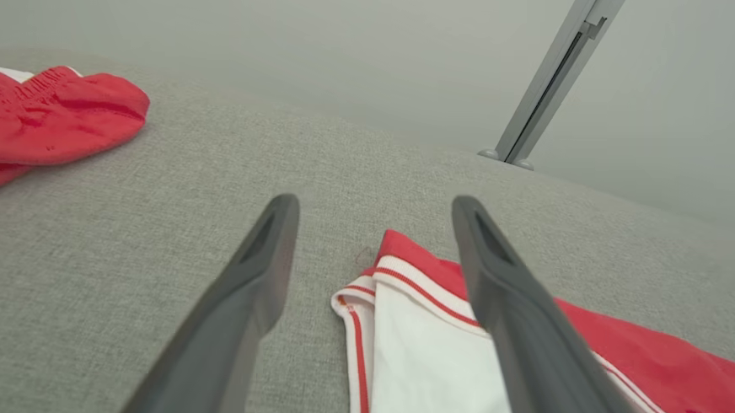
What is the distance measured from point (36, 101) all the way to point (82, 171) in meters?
0.056

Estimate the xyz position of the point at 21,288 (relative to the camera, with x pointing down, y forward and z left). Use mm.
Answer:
(36, 185, 151)

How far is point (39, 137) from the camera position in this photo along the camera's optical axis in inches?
9.48

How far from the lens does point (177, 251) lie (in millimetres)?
219

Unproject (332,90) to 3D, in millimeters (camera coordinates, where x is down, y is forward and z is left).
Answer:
(-198, 692, 59)

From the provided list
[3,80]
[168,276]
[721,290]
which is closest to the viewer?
[168,276]

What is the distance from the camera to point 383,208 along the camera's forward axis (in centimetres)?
29.1

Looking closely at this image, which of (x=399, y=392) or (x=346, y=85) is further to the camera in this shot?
(x=346, y=85)

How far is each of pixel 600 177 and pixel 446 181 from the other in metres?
0.547

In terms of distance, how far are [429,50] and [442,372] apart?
0.555 meters

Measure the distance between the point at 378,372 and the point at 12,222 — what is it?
0.194 m

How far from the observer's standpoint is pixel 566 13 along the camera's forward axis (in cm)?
58.2

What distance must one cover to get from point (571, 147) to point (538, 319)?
29.25 inches

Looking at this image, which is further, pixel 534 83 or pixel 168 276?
pixel 534 83

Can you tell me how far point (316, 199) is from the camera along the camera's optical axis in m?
0.280

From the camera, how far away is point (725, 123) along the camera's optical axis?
25.92 inches

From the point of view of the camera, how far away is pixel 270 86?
0.695 meters

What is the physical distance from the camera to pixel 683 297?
303 millimetres

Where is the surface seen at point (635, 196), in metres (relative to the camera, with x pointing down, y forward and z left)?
(-0.018, 0.766, -0.522)

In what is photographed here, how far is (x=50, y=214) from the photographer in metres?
0.218

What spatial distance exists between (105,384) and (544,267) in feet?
0.843

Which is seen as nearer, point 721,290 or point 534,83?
point 721,290

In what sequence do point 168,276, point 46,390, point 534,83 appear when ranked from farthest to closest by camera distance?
1. point 534,83
2. point 168,276
3. point 46,390
